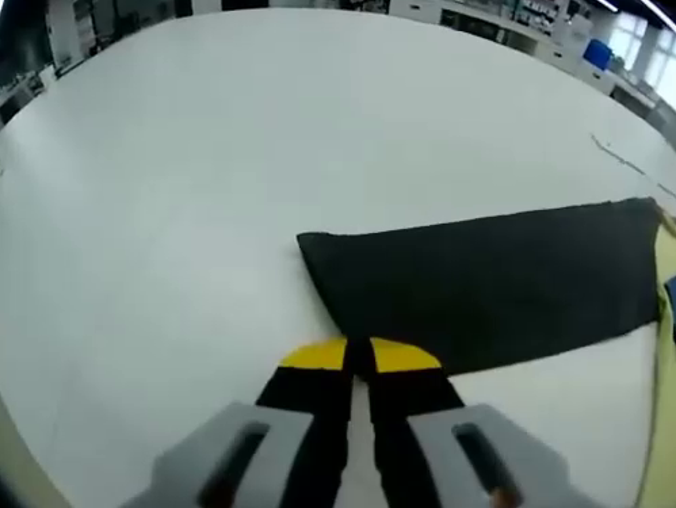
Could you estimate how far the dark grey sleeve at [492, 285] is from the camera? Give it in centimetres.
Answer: 15.9cm
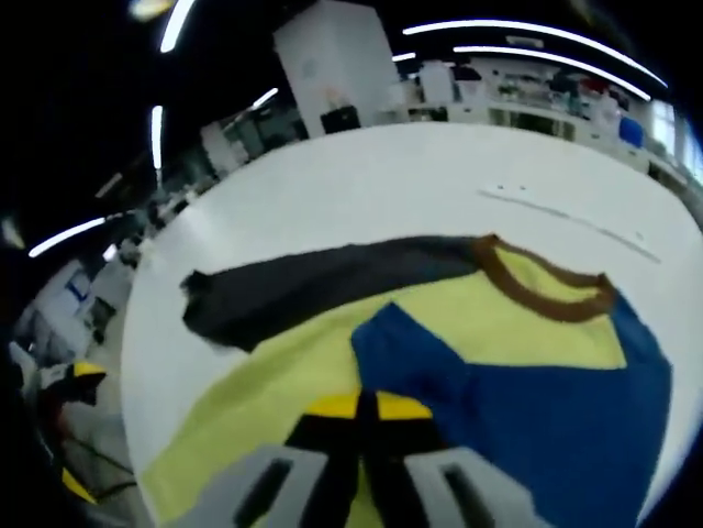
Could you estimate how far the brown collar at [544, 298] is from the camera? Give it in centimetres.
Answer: 13.0cm
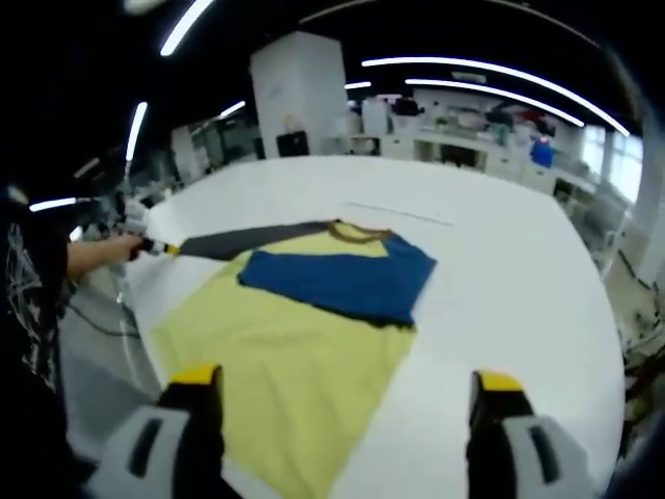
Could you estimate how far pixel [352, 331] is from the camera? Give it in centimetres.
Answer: 26.1cm
